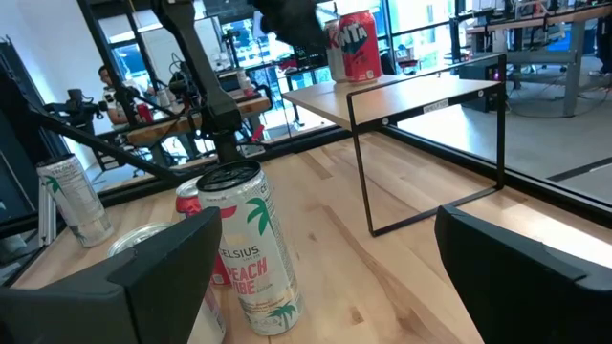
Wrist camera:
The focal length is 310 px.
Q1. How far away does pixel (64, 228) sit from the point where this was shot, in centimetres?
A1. 65 cm

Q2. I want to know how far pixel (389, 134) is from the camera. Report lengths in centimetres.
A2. 73 cm

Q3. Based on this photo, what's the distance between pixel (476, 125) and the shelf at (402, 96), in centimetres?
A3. 270 cm

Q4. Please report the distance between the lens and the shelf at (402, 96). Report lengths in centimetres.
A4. 40 cm

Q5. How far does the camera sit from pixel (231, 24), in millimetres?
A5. 2670 mm

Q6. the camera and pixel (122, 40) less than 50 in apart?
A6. no

